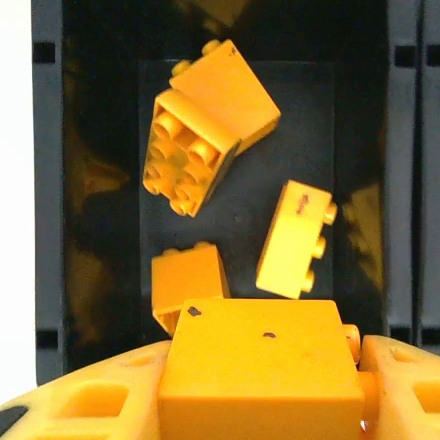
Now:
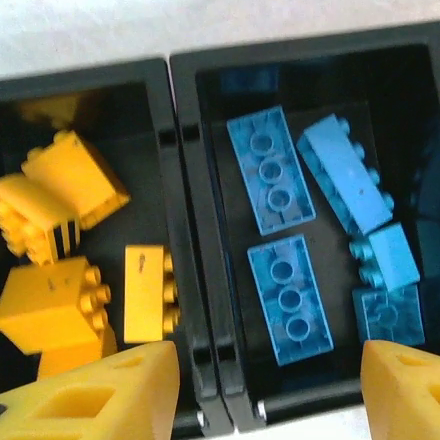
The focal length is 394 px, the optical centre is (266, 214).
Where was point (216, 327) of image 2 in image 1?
[424, 300]
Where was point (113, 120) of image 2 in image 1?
[290, 34]
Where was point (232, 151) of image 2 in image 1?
hidden
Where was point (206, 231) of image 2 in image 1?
[433, 181]
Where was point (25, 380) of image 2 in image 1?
[132, 320]
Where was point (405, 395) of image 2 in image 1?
on the gripper
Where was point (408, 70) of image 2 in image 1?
out of view
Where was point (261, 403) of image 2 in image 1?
hidden
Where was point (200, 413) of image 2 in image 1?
hidden
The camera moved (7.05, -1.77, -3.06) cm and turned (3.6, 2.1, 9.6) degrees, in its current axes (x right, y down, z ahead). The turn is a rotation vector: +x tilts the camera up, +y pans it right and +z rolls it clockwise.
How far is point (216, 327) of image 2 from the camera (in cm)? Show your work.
Match in image 1: (424, 300)
Lens distortion: small
With the camera's turn undone = (424, 300) rotated by (-3.6, -2.1, -9.6) degrees = (424, 298)
Shift in x = 424 - 216 = 208 px
Pixels from centre = 424 - 266 = 158 px
Depth = (focal length * move right - pixels from centre * move ahead) / shift = (394 * 7.05 - 158 * (-3.06)) / 208 = (2777.7 - (-483.48)) / 208 = 3261.18 / 208 = 15.7 cm
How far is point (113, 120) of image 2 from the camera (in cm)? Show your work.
Match in image 1: (290, 34)
Lens distortion: small
With the camera's turn undone = (290, 34) rotated by (-3.6, -2.1, -9.6) degrees = (248, 63)
Shift in x = 248 - 113 = 135 px
Pixels from centre = 248 - 266 = -18 px
Depth = (focal length * move right - pixels from centre * move ahead) / shift = (394 * 7.05 - (-18) * (-3.06)) / 135 = (2777.7 - 55.08) / 135 = 2722.62 / 135 = 20.2 cm
